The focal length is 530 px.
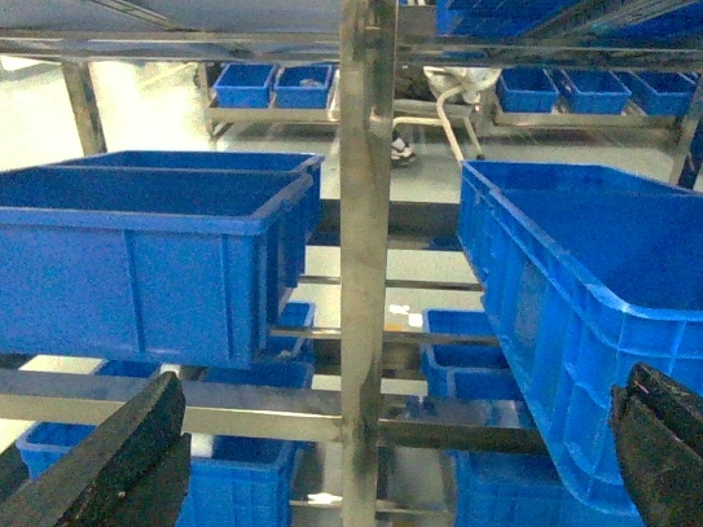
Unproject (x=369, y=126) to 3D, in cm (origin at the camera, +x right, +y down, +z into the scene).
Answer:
(1.3, -9.9, 38.0)

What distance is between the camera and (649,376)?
0.093m

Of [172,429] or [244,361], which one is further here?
[244,361]

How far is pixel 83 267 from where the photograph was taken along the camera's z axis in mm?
535

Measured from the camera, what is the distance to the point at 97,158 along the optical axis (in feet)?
3.477

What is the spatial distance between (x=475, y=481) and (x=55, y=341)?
1.897 ft

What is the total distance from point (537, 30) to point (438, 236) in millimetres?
669

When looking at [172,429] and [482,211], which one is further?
[482,211]

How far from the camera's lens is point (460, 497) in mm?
791

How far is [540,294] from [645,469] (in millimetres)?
421

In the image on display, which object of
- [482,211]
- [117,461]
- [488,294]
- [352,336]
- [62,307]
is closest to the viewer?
[117,461]

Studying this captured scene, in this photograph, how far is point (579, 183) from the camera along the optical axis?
1.145m

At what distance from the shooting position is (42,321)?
1.857 ft

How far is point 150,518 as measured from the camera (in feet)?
0.277

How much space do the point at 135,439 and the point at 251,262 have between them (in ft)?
1.486

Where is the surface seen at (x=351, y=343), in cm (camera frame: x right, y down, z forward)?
(0.0, 7.2, 46.5)

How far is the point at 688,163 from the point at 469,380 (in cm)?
64.2

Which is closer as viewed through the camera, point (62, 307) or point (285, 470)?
point (62, 307)

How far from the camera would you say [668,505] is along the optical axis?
0.084 metres

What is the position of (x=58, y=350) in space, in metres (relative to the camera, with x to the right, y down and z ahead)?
(-0.322, 0.096, 0.577)

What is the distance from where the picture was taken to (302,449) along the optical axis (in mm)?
937

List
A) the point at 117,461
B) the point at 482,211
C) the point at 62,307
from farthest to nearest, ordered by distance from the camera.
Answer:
the point at 482,211 → the point at 62,307 → the point at 117,461

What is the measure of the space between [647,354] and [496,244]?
1.175ft
